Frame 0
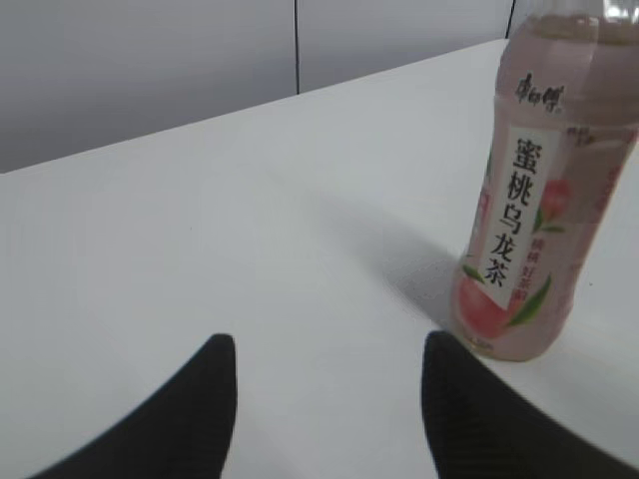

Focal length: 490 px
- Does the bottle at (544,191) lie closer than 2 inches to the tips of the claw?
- No
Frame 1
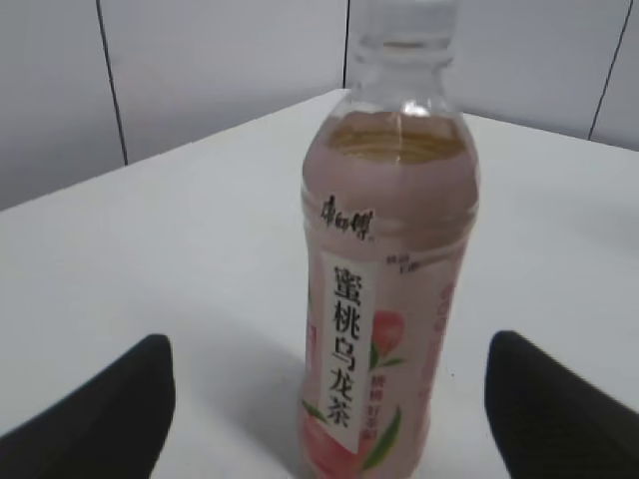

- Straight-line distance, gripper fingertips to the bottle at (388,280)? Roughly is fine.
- 2 inches
